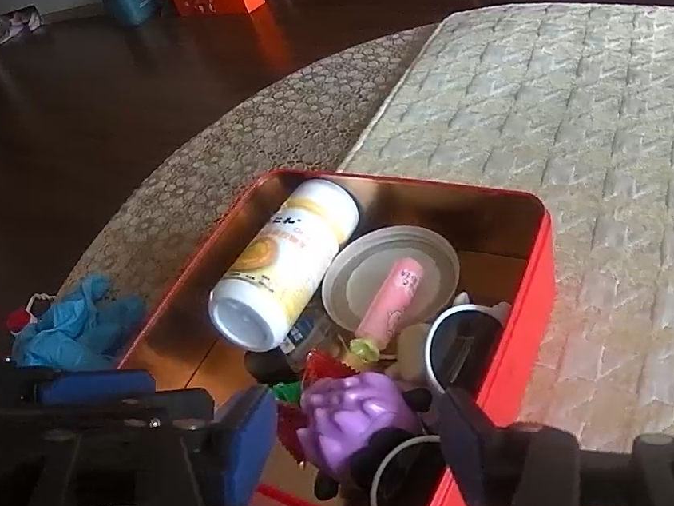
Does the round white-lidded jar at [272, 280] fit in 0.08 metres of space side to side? yes
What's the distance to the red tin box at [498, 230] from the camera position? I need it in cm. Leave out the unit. 31.8
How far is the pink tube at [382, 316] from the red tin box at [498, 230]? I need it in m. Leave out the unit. 0.082
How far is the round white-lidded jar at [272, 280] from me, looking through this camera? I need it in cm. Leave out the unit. 29.5
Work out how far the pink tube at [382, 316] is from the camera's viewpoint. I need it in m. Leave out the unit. 0.292
